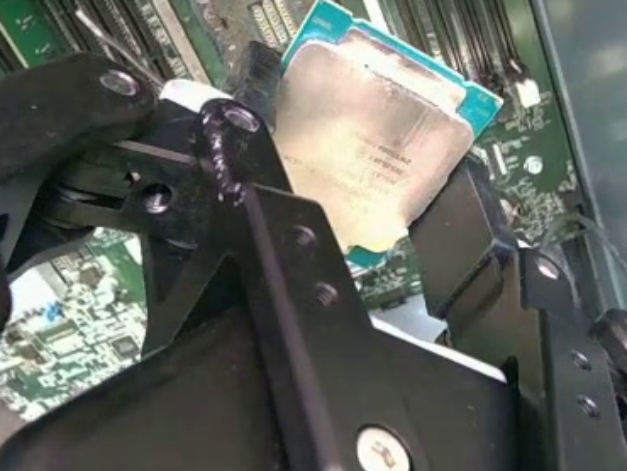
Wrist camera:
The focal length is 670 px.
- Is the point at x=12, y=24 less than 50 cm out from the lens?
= yep
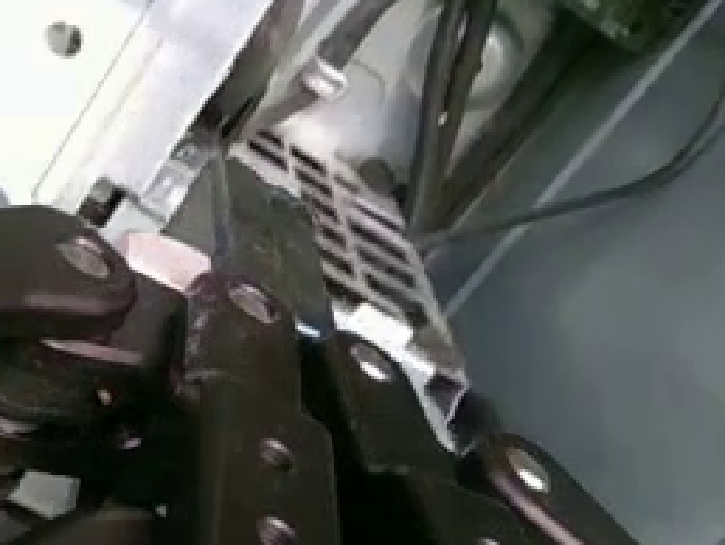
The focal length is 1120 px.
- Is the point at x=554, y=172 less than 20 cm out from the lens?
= nope
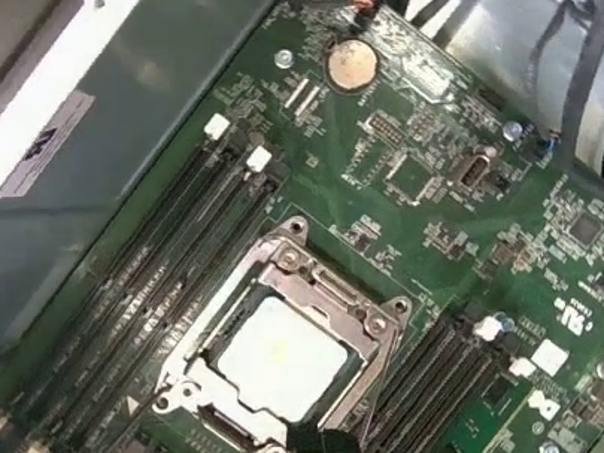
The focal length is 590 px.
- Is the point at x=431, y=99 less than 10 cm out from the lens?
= nope
